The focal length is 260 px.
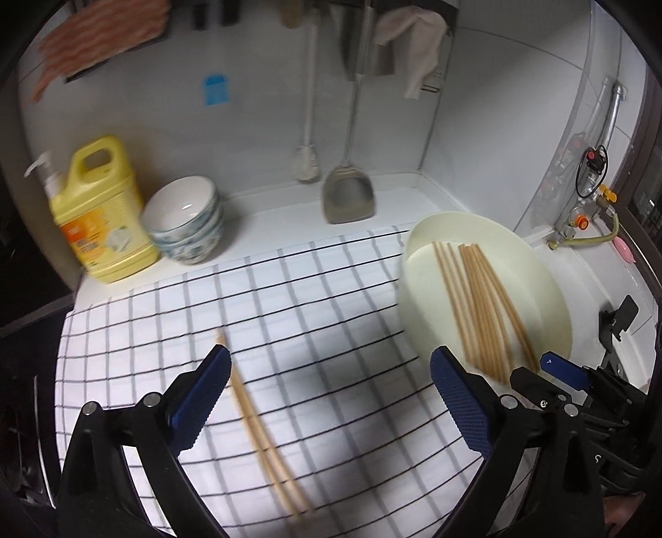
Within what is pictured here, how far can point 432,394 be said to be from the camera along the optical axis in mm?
259

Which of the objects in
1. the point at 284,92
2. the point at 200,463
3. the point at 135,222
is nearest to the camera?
the point at 200,463

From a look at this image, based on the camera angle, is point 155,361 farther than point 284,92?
No

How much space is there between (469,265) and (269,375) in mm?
331

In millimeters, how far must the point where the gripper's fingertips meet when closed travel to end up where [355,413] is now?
160

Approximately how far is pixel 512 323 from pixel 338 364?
26.1cm

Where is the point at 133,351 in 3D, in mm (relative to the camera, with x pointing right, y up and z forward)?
(-258, -98, 247)

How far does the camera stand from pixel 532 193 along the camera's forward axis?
11.79 inches

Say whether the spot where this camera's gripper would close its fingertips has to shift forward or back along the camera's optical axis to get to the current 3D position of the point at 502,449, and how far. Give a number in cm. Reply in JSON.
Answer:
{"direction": "back", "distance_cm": 8.7}

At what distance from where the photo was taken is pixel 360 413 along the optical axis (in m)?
0.243

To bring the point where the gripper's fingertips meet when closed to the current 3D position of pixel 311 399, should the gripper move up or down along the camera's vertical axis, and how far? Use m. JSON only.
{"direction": "down", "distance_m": 0.097}

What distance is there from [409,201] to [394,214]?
0.231ft

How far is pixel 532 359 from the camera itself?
0.262 metres

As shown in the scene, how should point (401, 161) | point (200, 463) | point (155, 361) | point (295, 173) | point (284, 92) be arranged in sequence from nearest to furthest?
point (200, 463) < point (155, 361) < point (284, 92) < point (295, 173) < point (401, 161)

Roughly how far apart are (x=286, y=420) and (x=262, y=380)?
0.173 ft

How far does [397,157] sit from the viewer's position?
484mm

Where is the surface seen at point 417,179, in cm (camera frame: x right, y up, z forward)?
(20.1, 22.5, 53.6)

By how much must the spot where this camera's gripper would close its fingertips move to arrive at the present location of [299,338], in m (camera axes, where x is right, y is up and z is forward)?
(-0.037, -0.039, 0.163)

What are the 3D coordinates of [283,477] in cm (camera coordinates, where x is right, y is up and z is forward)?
(-4.7, -19.8, 18.9)

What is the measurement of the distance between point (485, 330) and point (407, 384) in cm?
13.3

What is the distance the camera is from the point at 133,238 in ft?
0.930

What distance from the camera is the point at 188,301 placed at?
30.1 centimetres

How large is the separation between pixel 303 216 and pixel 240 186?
126 mm

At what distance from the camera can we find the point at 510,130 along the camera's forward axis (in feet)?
0.954

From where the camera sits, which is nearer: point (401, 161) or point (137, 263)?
point (137, 263)

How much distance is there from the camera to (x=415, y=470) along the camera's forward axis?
19.9 cm
